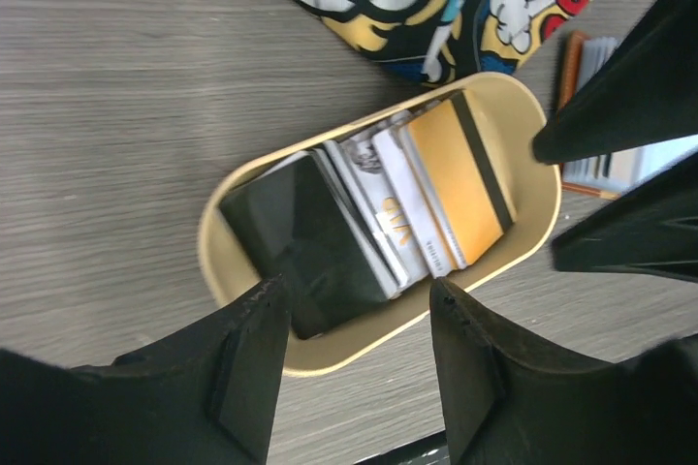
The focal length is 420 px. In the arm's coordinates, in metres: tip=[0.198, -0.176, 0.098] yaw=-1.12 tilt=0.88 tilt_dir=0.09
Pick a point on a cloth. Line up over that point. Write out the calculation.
Cloth: pixel (438, 41)
Spot straight below the gripper: (310, 263)
Error right in the picture: about 0.059 m
Error up in the picture: about 0.109 m
Picture right, in the arm's axes = (cos(yaw), sin(yaw)) = (cos(-1.12), sin(-1.12)) = (0.436, -0.900)
Picture up, in the arm's axes = (-sin(yaw), cos(yaw)) = (0.900, 0.436)
Move = error right * picture right + error up * picture up = 0.059 * (0.436, -0.900) + 0.109 * (0.900, 0.436) = (0.124, -0.006) m
New position = tip + move = (0.198, -0.176) + (0.124, -0.006) = (0.322, -0.182) m
Distance to move = sqrt(0.124^2 + (-0.006)^2) = 0.124 m
Already lined up (within 0.02 m)? 0.124 >= 0.02, so no
